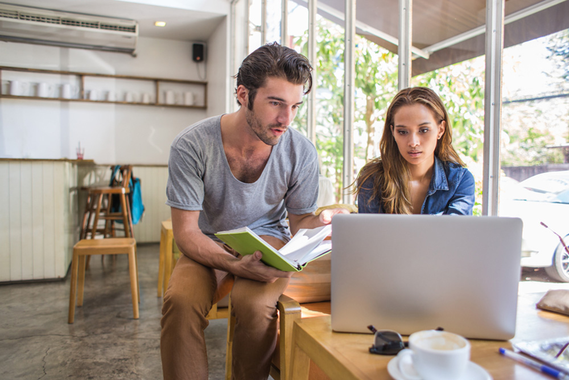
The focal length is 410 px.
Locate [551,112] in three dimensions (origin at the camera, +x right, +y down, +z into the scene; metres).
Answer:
(0.88, -0.26, 1.34)

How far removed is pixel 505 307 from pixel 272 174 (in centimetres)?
98

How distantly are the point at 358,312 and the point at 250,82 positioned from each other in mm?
932

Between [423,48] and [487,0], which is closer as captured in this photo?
[487,0]

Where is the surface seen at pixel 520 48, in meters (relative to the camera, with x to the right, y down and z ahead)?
(0.84, -0.51, 1.45)

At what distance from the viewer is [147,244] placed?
5508 millimetres

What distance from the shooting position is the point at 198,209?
4.86 feet

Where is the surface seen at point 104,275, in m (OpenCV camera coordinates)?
(-1.66, 0.79, 3.76)

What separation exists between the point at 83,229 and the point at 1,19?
2597mm

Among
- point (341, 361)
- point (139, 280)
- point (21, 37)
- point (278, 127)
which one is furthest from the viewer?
point (21, 37)

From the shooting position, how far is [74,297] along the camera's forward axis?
8.28ft

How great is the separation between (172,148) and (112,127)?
14.3 ft

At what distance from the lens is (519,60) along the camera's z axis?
1458 mm

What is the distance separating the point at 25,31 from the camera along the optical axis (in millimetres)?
4758

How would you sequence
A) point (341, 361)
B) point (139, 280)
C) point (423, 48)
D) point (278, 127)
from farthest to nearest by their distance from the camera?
1. point (139, 280)
2. point (423, 48)
3. point (278, 127)
4. point (341, 361)

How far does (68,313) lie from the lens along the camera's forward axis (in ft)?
8.82

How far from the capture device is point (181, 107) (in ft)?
18.6

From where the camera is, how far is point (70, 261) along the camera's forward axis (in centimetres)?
395

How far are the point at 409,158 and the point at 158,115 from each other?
4782mm

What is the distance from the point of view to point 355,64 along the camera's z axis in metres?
2.45

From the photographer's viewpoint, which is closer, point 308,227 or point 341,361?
point 341,361

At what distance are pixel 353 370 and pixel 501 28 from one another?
4.64 feet

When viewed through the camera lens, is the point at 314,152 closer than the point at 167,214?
Yes
